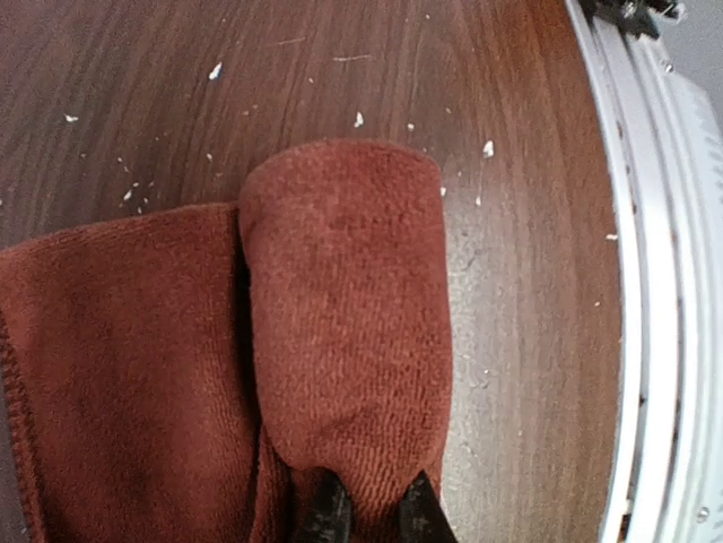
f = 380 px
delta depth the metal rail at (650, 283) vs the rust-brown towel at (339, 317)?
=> Roughly 62 mm farther from the camera.
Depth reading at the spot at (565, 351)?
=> Maybe 133 mm.
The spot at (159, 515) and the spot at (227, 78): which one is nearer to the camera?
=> The spot at (159, 515), by the look of it.
